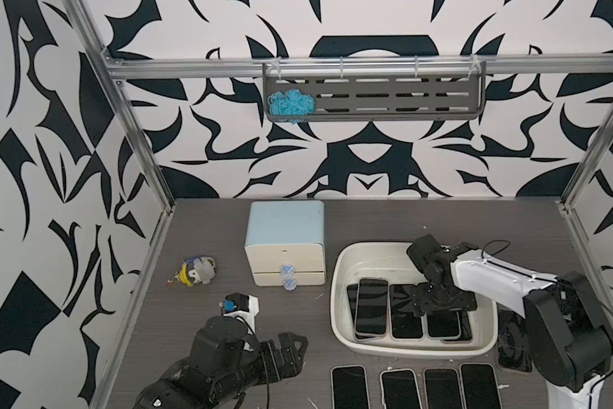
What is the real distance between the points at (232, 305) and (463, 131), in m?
0.757
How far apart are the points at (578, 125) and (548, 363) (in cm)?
77.7
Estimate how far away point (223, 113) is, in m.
1.039
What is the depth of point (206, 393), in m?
0.537
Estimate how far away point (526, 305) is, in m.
0.549
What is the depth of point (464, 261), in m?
0.701
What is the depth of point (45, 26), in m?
0.782
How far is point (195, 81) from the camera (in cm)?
98.7
